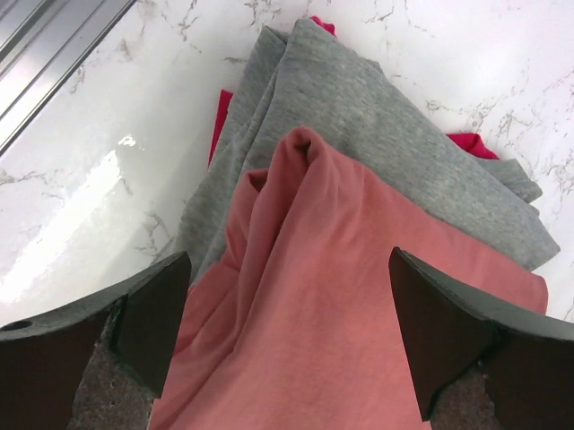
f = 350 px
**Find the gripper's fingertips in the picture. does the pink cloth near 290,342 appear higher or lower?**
lower

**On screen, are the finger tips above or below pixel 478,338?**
above

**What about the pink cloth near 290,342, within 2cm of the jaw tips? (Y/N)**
N

